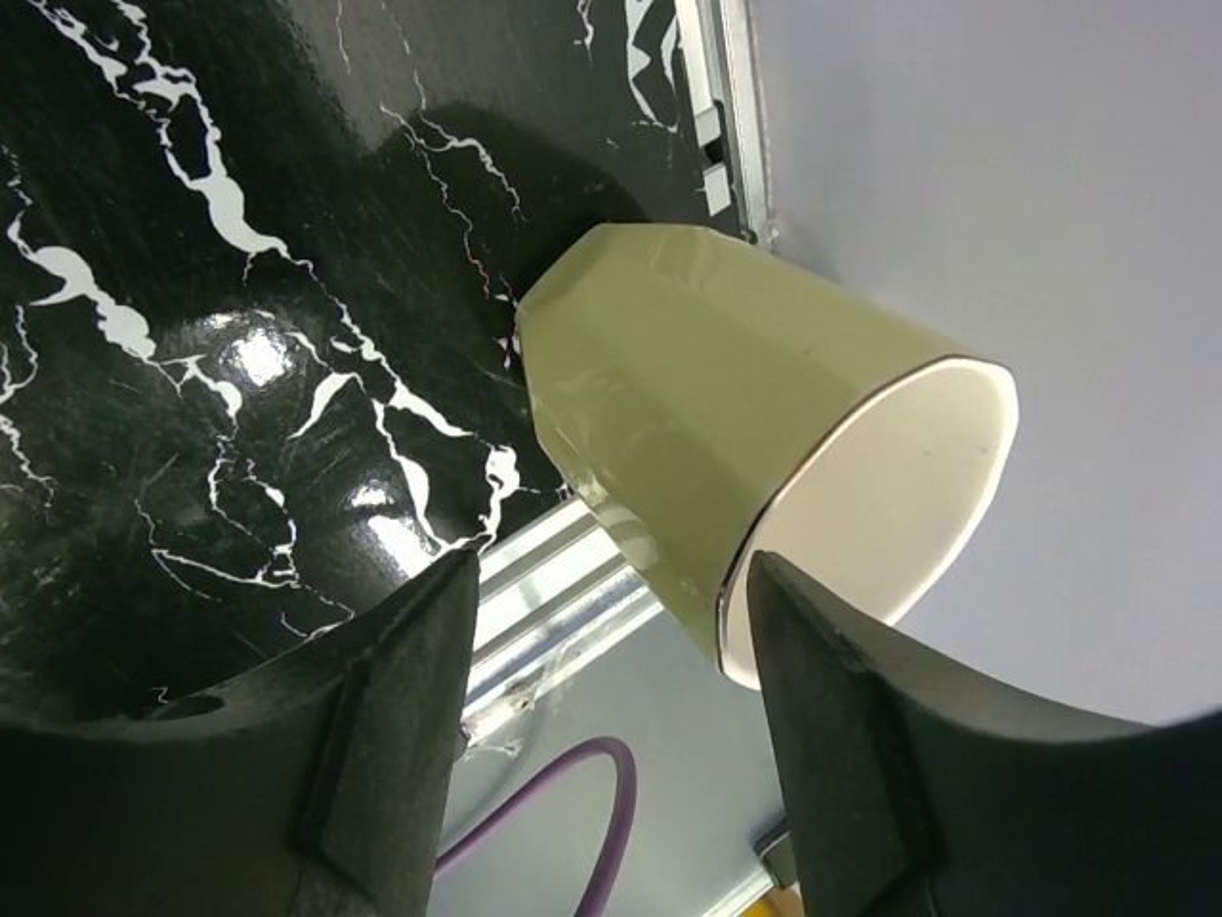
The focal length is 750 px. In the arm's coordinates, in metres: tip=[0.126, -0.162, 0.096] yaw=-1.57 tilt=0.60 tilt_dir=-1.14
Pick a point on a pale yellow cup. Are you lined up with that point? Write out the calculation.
Pale yellow cup: pixel (732, 405)
Going straight down, the gripper lands at: (443, 376)
Gap right in the picture ≈ 0.023 m
Gap up in the picture ≈ 0.033 m (measured in the arm's xy plane; from this camera angle, the point appears below the landing spot)
Picture right, in the arm's axes = (cos(yaw), sin(yaw)) = (cos(-1.57), sin(-1.57)) = (0.001, -1.000)
Picture up, in the arm's axes = (-sin(yaw), cos(yaw)) = (1.000, 0.001)
Move = gap right * picture right + gap up * picture up = 0.023 * (0.001, -1.000) + 0.033 * (1.000, 0.001) = (0.033, -0.023) m
Goal = tip + move = (0.126, -0.162) + (0.033, -0.023) = (0.159, -0.185) m
Distance to move = sqrt(0.033^2 + (-0.023)^2) = 0.040 m
Lined up (within 0.02 m)? 0.040 >= 0.02, so no
